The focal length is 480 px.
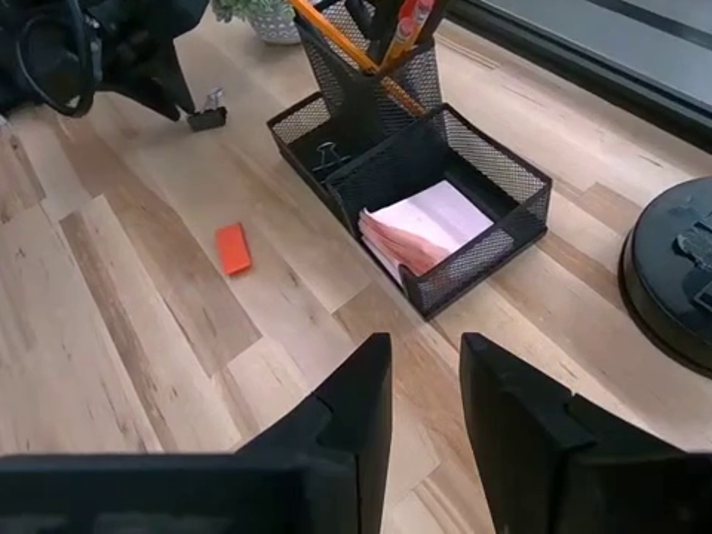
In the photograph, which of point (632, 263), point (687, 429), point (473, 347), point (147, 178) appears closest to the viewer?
point (473, 347)

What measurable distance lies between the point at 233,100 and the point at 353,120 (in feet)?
0.568

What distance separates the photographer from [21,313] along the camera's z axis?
39.6cm

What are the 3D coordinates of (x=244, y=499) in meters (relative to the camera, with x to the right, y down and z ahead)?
(-0.008, 0.017, 0.037)

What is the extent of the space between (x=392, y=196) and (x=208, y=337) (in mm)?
163

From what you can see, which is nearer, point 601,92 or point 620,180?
point 620,180

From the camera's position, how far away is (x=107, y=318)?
0.373m

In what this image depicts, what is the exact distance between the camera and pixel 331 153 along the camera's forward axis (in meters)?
0.404

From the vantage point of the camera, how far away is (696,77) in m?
1.450

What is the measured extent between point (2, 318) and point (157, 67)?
0.239 meters

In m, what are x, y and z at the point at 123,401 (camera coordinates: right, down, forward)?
(-0.153, 0.089, 0.329)

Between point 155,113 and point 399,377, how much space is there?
0.385m

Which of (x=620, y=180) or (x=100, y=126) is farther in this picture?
(x=100, y=126)

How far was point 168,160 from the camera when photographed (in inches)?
18.02

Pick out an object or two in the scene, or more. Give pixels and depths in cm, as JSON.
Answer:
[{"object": "clip", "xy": [206, 110], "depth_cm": 46.9}]

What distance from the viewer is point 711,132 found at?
31.9cm

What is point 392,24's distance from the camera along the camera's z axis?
302 millimetres

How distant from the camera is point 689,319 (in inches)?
9.54
